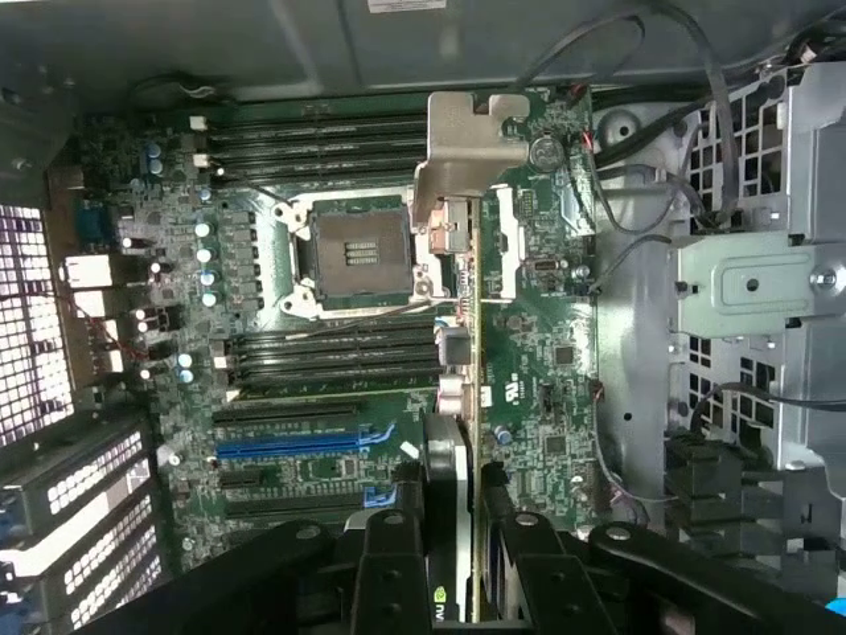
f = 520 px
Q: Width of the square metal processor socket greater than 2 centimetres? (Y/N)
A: Y
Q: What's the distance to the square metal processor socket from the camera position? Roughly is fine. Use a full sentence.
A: Measured from the camera, the square metal processor socket is 31 centimetres away.
